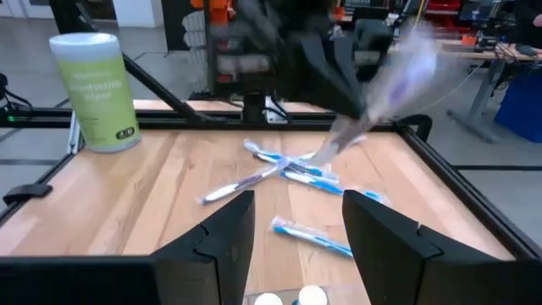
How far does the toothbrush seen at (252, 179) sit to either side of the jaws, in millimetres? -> 46 millimetres left, roughly.
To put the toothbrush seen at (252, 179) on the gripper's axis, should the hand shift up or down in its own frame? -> You'd move down.
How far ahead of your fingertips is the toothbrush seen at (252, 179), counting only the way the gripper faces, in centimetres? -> 34.6 centimetres.
